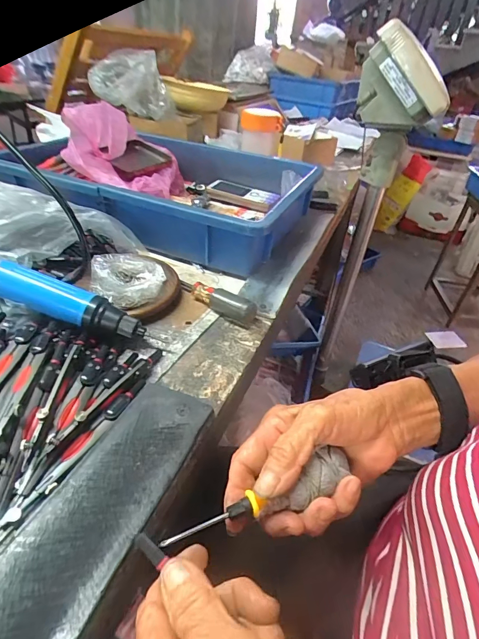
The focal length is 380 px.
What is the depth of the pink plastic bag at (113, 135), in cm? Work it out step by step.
Opposite edges: (60, 153), (183, 180)
Physical size ~ 19.9 cm
Apparent size = sqrt((183 - 60)**2 + (180 - 153)**2) = 126 px
Depth = focal length * physical size / apparent size = 380 * 19.9 / 126 = 60.0 cm
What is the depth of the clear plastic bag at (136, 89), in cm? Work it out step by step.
Opposite edges: (88, 84), (165, 85)
Physical size ~ 16.9 cm
Apparent size = sqrt((165 - 88)**2 + (85 - 84)**2) = 77 px
Depth = focal length * physical size / apparent size = 380 * 16.9 / 77 = 83.4 cm
